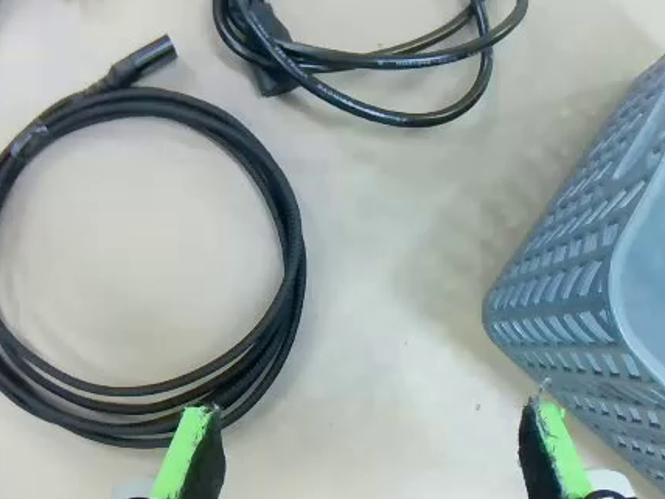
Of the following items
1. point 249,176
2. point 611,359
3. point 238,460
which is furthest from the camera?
point 249,176

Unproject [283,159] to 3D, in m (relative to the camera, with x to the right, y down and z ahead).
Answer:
(-0.023, -0.042, 0.262)

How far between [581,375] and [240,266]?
15.3 cm

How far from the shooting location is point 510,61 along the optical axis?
28.6cm

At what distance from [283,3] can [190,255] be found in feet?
0.454

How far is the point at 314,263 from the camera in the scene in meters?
0.256

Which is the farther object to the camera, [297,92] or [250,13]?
[297,92]

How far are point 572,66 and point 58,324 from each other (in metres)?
0.304

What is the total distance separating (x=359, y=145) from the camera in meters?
0.268

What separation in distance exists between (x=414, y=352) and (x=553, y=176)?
0.119 meters

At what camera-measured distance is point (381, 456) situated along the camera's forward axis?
24.6 centimetres

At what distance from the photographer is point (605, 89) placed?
291 mm

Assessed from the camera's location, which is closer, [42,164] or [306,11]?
[42,164]

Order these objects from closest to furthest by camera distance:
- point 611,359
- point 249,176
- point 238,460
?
1. point 611,359
2. point 238,460
3. point 249,176

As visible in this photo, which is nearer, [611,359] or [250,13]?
[611,359]

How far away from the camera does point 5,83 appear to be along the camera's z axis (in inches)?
9.90

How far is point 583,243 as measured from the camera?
0.179m

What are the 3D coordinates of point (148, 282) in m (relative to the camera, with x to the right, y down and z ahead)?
(-0.084, 0.014, 0.246)

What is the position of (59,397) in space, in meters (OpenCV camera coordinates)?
(-0.124, 0.065, 0.227)

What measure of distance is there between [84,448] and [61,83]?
0.178 metres

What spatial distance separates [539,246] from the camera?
0.761ft

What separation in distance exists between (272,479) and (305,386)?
46mm

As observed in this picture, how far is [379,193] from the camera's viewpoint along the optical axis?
0.265 metres
